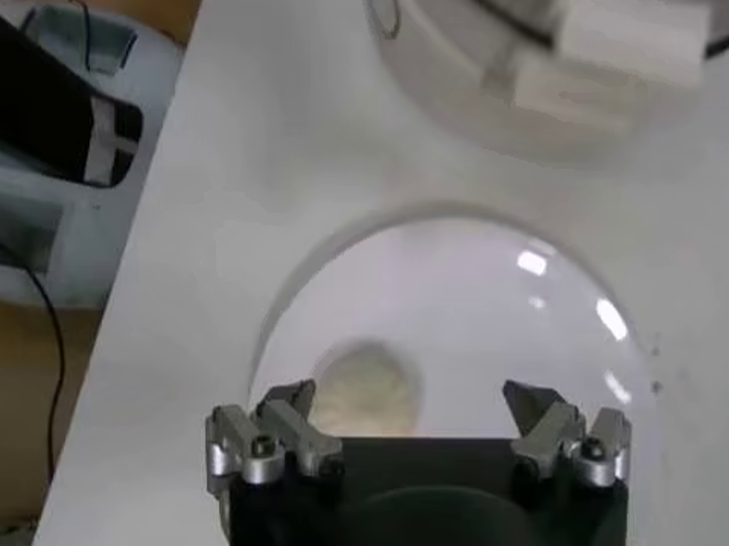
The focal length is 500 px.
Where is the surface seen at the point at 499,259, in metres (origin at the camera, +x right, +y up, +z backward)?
(0.110, 0.011, -0.398)

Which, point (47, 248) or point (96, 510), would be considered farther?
point (47, 248)

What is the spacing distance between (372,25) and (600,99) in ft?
0.77

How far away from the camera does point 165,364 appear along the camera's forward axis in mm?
369

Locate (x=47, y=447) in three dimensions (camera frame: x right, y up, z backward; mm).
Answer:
(-640, -355, -1033)

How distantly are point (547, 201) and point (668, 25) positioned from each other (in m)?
0.20

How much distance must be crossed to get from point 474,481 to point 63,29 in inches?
47.05

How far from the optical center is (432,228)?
389 millimetres

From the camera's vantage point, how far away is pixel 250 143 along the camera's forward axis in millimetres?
412

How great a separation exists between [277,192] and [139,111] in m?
0.70

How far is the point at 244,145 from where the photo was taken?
0.41 meters

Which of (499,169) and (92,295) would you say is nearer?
(499,169)

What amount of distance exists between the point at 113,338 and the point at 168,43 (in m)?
0.86

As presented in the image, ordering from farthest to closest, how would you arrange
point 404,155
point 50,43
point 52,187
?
point 50,43
point 52,187
point 404,155

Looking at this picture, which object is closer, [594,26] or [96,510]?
[594,26]

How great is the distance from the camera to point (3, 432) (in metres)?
1.03

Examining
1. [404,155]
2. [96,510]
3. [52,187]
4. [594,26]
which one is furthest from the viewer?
[52,187]

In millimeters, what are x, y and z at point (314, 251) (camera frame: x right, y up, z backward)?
(-39, 17, -398)

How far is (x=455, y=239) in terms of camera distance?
39.2 centimetres

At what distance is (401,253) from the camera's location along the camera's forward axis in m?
0.39

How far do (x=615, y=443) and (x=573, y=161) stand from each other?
0.34m

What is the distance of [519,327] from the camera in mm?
397

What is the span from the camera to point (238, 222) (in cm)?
39.7
